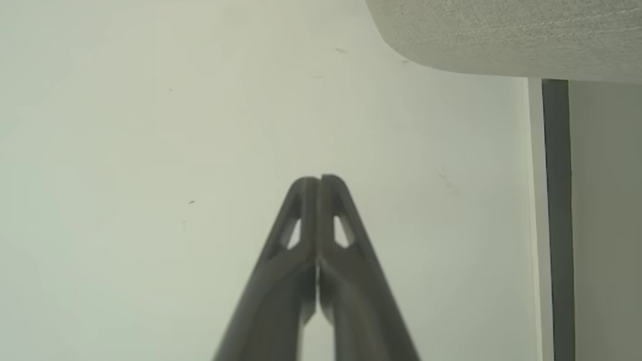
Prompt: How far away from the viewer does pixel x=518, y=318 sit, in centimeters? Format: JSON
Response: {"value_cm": 78.8}

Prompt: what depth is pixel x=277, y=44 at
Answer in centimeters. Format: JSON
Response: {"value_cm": 64.9}

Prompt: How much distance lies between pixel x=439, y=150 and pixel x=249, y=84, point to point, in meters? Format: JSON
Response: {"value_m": 0.310}

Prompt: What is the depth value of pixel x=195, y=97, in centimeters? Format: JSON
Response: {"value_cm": 64.9}

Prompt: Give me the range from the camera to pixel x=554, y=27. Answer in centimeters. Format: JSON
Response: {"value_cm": 22.2}

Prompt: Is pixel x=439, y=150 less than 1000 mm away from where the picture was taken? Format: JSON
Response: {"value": true}

